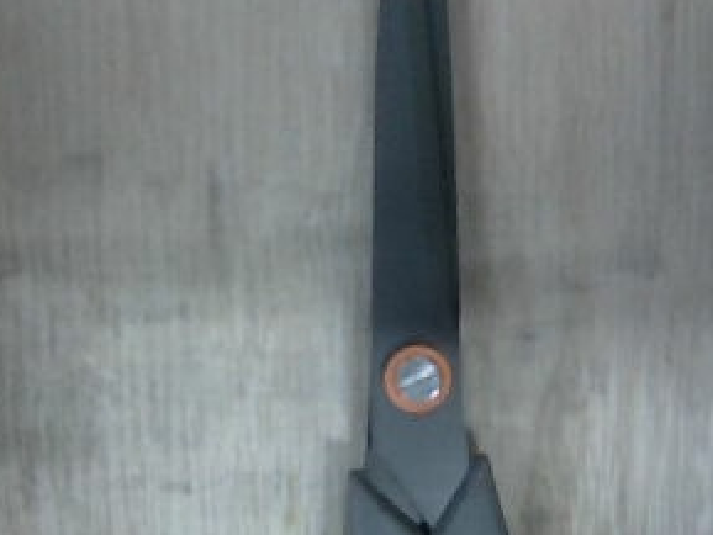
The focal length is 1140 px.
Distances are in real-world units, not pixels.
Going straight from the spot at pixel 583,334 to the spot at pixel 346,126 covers five centimetres.
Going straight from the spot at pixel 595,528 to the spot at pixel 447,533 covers three centimetres.
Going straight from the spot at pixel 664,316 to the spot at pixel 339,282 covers five centimetres.
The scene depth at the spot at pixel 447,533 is eighteen centimetres.
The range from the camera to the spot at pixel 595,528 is nineteen centimetres.
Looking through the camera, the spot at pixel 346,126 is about eighteen centimetres away.
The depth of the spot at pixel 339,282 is eighteen centimetres.
